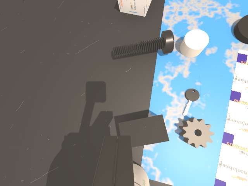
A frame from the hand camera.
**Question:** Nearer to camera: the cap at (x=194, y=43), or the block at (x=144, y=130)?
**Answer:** block

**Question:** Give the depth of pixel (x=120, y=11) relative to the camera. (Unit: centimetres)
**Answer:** 26.3

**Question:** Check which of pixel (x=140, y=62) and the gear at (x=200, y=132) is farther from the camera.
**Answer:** pixel (x=140, y=62)

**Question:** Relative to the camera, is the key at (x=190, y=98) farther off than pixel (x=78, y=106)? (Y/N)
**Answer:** N

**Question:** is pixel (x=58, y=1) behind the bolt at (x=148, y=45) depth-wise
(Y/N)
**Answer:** Y

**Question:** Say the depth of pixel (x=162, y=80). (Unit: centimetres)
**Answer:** 21.8

